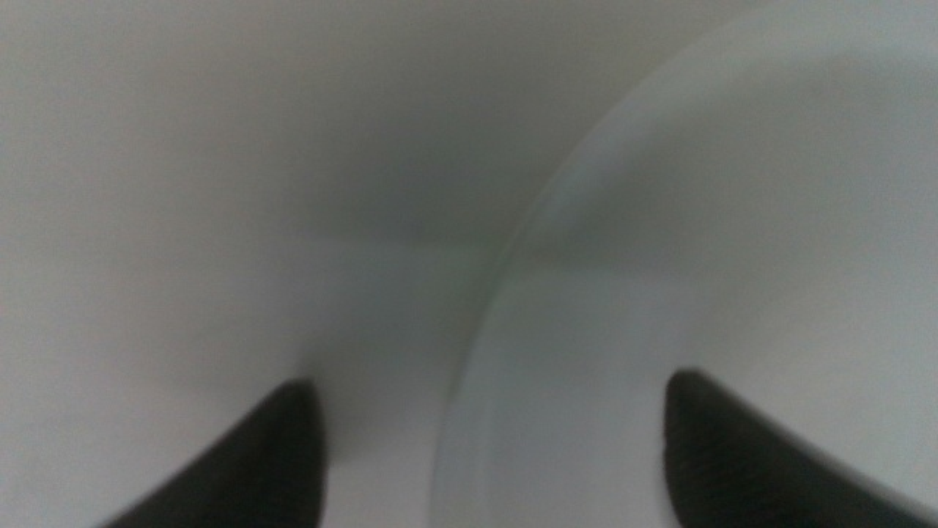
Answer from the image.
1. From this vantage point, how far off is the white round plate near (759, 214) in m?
0.132
